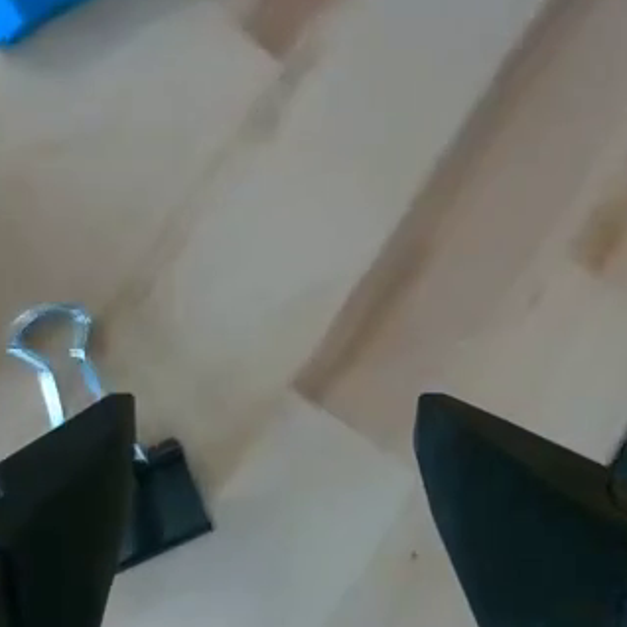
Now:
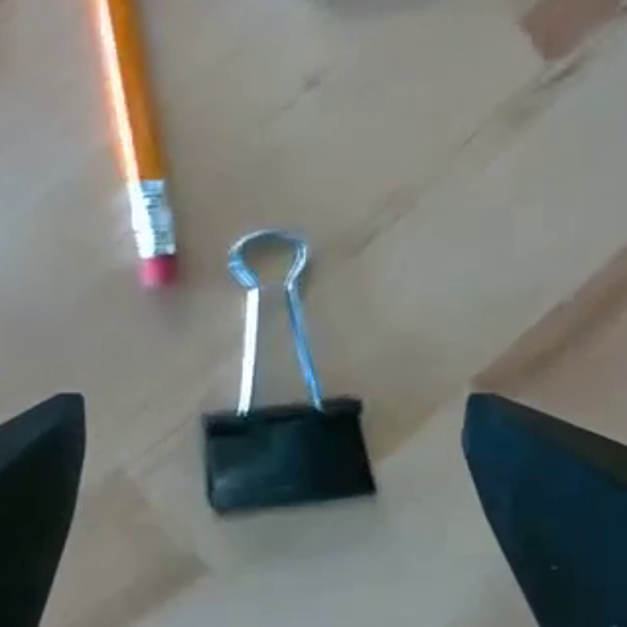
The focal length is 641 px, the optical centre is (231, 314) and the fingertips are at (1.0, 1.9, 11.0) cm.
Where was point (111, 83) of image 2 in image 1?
out of view
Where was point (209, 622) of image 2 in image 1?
out of view
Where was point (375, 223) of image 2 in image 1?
[149, 270]
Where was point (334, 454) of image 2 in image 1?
[169, 500]
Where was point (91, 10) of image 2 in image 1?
out of view
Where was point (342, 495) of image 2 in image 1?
[182, 541]
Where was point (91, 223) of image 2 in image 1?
out of view
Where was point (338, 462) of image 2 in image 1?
[175, 507]
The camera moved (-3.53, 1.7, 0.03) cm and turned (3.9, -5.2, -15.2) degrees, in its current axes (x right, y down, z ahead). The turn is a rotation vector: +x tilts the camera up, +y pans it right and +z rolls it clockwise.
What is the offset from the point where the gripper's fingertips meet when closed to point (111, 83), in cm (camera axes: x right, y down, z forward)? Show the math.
In image 1: out of view, so can't triangulate
Estimated depth ≈ 12.6 cm
Right of the camera = (x - centre x) · depth / focal length = (111 - 231) · 12.6 / 641 = -2.4 cm
Down from the camera = (y - centre y) · depth / focal length = (83 - 314) · 12.6 / 641 = -4.5 cm
Offset = (right, down, depth) - fingertips = (-2.4, -4.5, 12.6) - (1.0, 1.9, 11.0) = (-3.4, -6.4, 1.6) cm
Between the fingers? no
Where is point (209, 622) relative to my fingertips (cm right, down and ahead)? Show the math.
In image 1: out of view, so can't triangulate
Estimated depth ≈ 14.6 cm
Right of the camera = (x - centre x) · depth / focal length = (209 - 231) · 14.6 / 641 = -0.5 cm
Down from the camera = (y - centre y) · depth / focal length = (622 - 314) · 14.6 / 641 = 7.0 cm
Offset = (right, down, depth) - fingertips = (-0.5, 7.0, 14.6) - (1.0, 1.9, 11.0) = (-1.5, 5.1, 3.6) cm
Between the fingers? no
